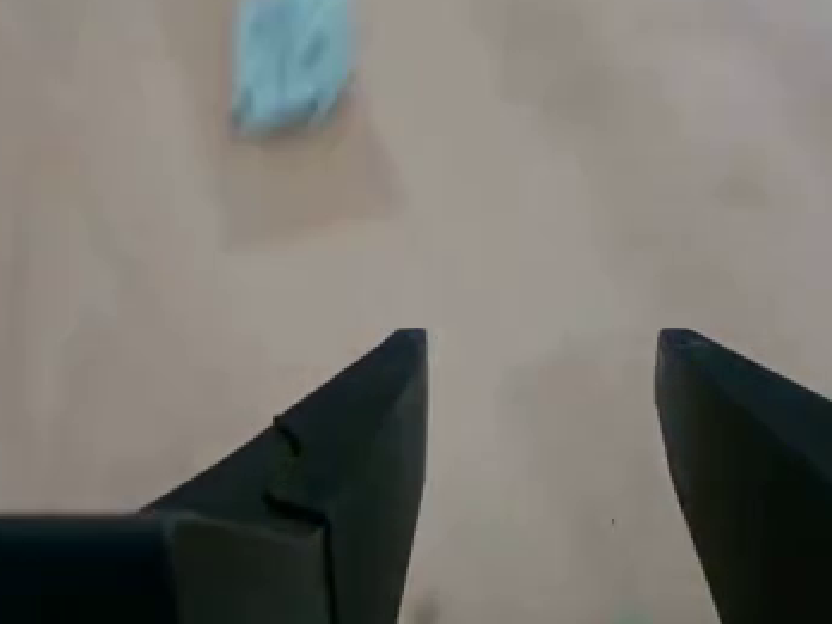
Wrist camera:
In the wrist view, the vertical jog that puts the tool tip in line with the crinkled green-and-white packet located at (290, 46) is 2.7 cm up.
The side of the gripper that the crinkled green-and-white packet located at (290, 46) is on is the left.
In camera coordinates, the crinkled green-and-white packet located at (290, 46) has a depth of 22.6 cm.
